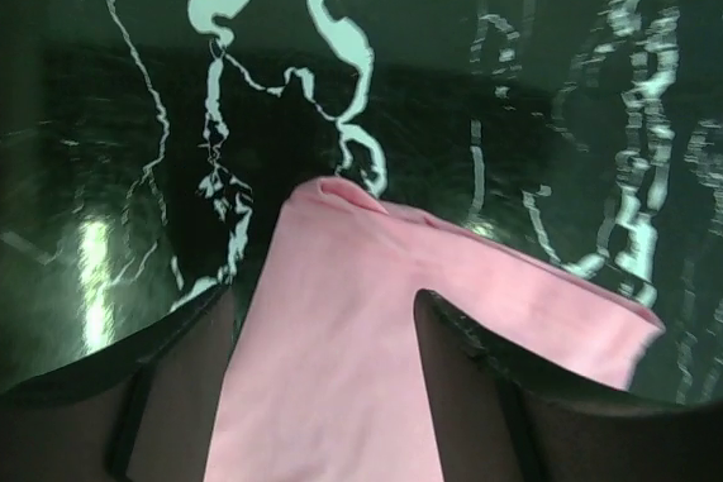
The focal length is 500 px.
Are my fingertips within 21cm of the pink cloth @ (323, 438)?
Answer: Yes.
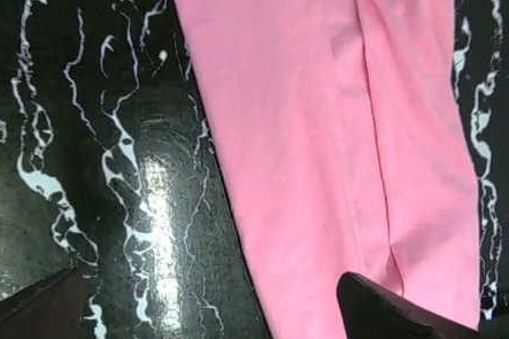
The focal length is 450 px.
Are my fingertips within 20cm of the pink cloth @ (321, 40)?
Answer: No.
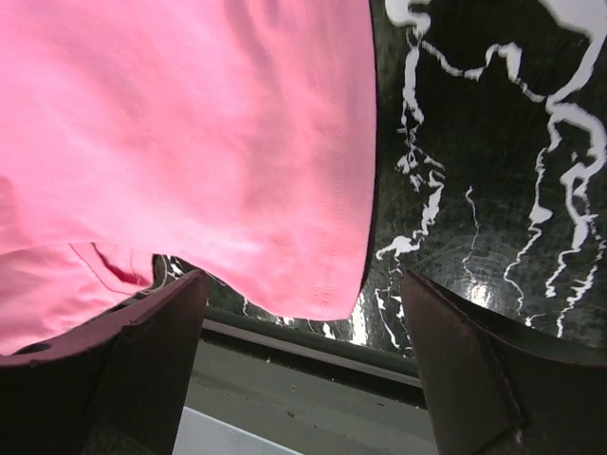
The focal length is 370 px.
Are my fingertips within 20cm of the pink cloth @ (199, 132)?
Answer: Yes.
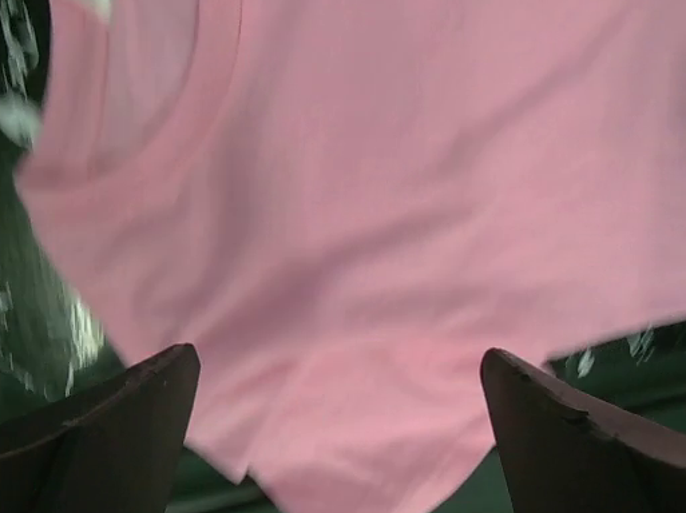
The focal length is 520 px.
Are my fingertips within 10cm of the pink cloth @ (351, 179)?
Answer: No.
